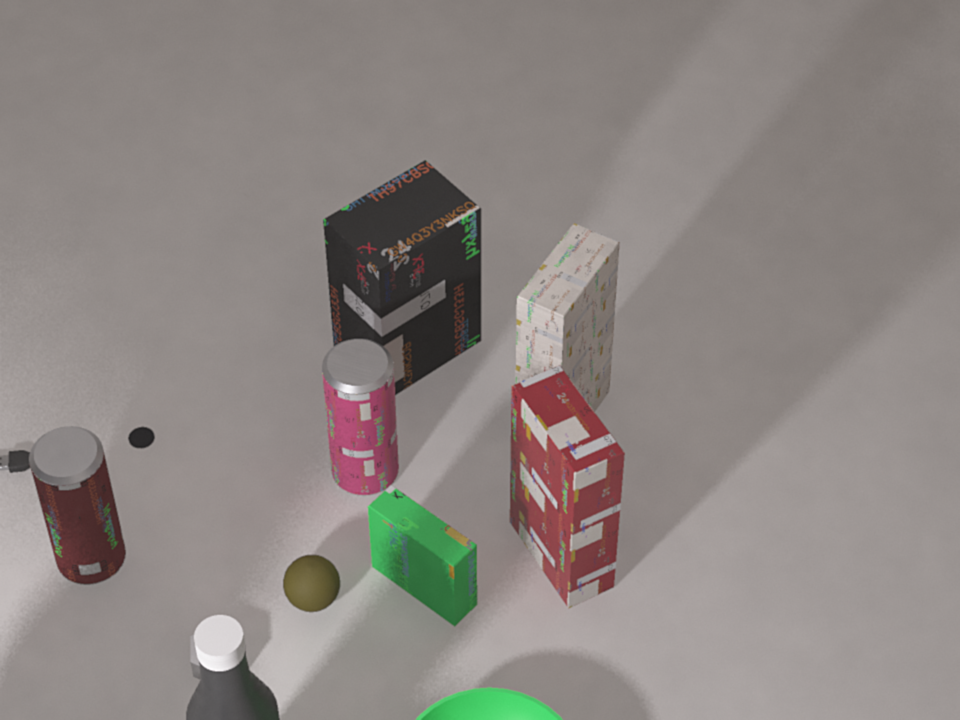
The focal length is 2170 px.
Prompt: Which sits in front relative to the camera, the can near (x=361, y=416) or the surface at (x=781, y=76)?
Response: The can near (x=361, y=416)

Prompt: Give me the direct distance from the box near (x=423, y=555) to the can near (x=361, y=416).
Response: About 0.12 m

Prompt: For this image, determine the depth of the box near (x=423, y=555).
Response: About 1.57 m

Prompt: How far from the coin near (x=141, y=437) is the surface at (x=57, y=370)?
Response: About 0.10 m

